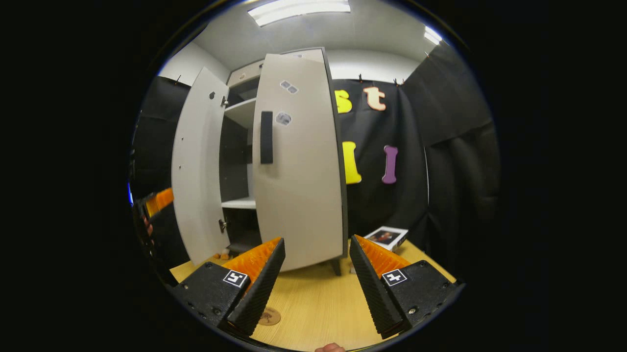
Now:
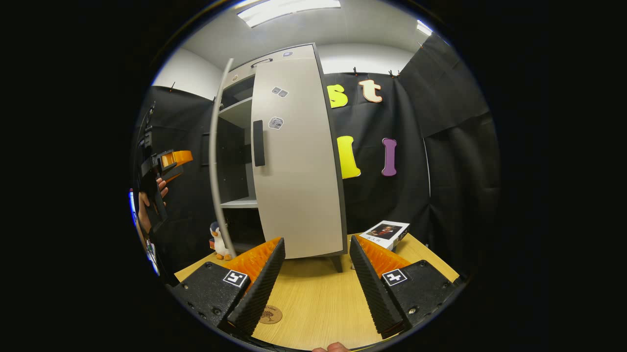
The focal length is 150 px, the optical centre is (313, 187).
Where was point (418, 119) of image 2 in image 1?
[420, 127]
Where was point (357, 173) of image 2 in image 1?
[358, 179]
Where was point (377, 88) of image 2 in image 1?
[381, 96]
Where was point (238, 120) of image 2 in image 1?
[242, 120]
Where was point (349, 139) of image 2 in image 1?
[352, 145]
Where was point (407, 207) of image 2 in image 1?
[406, 214]
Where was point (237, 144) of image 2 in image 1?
[239, 144]
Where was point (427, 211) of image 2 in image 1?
[425, 219]
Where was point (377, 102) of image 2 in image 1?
[380, 110]
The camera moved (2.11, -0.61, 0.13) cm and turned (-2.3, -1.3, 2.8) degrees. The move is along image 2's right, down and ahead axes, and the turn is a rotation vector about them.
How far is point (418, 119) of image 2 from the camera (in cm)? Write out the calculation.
Match in image 1: (420, 127)
Lens distortion: too large to triangulate
Estimated depth ~ 72.7 cm
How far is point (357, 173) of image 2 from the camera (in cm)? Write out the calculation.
Match in image 1: (358, 179)
Lens distortion: small
Corrected for the turn = (358, 179) rotated by (2.3, 1.3, -2.8) degrees = (361, 171)
Disparity in x = 361 - 357 = 4 px, too small to triangulate
Estimated depth ~ 85.4 cm
